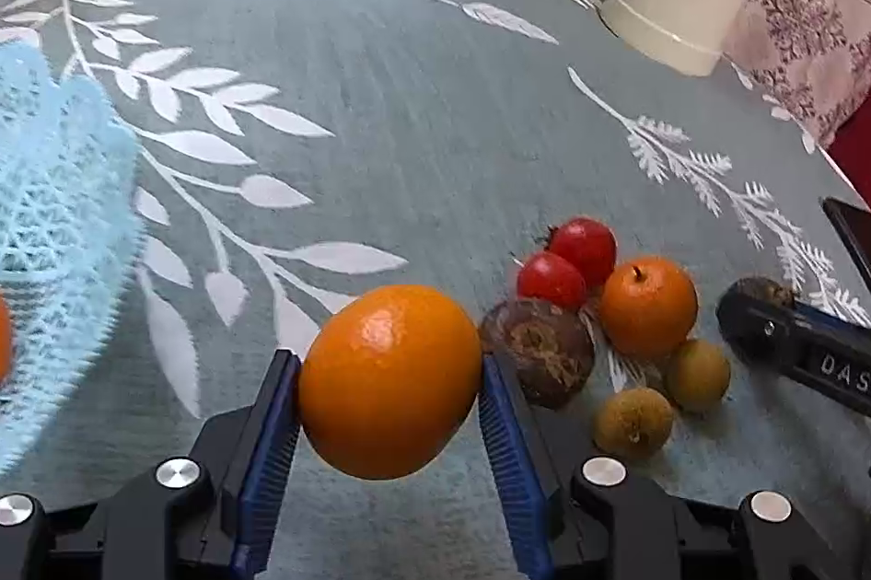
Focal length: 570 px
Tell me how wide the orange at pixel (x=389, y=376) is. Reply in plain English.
Best guess: 3.4 centimeters.

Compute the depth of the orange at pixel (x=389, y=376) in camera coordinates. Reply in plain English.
I'd estimate 10.3 centimeters.

